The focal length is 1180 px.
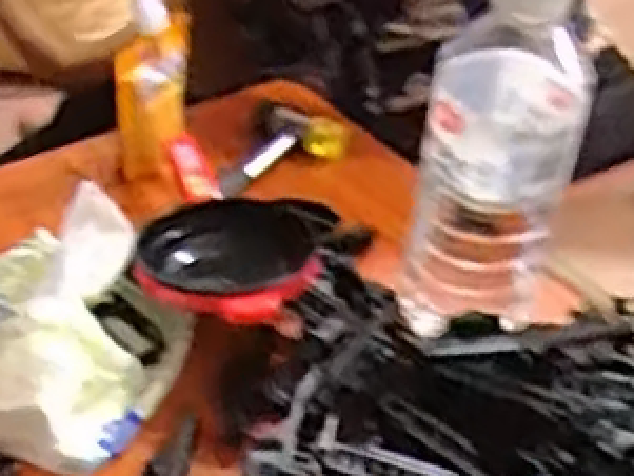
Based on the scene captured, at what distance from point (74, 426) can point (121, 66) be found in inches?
9.39

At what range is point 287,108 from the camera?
78.6 centimetres

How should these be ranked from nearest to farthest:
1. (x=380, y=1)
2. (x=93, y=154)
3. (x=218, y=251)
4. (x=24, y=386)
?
(x=24, y=386), (x=218, y=251), (x=93, y=154), (x=380, y=1)

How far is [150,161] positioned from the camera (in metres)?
0.753

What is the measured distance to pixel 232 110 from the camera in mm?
808

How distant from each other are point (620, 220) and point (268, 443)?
304 millimetres

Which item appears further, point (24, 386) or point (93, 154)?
point (93, 154)

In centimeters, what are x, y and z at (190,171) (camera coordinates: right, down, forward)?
(-7.3, -3.8, 68.1)

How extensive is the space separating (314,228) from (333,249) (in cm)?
1.7

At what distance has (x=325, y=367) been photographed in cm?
57.3

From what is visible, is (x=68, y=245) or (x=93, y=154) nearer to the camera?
(x=68, y=245)

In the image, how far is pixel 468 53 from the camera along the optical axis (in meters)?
0.569

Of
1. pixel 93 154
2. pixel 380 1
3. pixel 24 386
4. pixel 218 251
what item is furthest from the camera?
pixel 380 1

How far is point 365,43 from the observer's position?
93.0 cm

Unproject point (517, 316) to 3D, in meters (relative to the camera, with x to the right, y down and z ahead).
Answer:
(0.102, 0.041, 0.622)

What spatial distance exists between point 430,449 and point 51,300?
0.652 feet

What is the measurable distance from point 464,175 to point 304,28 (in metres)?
0.473

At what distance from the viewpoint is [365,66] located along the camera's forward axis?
94.4 centimetres

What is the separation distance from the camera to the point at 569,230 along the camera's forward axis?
732mm

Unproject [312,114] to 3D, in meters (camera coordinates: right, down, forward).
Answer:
(-0.003, -0.080, 0.778)

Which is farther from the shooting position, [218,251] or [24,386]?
[218,251]

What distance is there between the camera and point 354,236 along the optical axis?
698mm

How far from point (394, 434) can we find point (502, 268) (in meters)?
0.101
